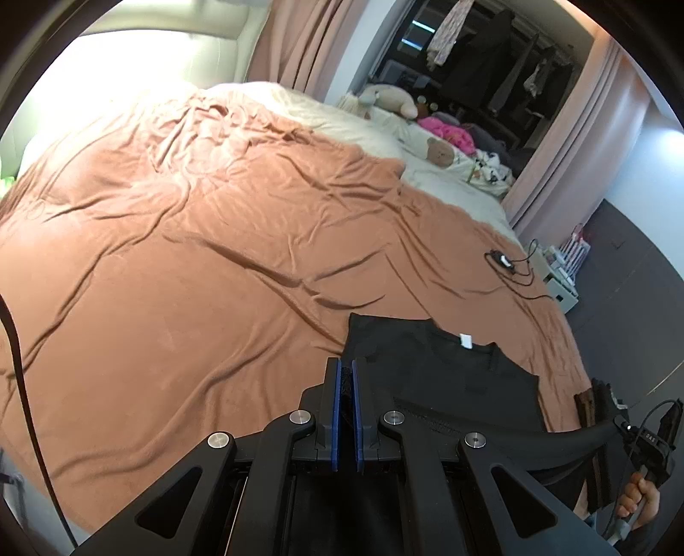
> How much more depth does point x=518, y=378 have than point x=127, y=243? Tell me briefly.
12.6 cm, approximately.
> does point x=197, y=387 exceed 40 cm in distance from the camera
No
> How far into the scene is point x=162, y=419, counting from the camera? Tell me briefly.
17.4 cm from the camera.
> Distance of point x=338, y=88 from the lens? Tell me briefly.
It's roughly 118.3 cm from the lens.
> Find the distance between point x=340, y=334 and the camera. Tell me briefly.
Around 33.0 cm.
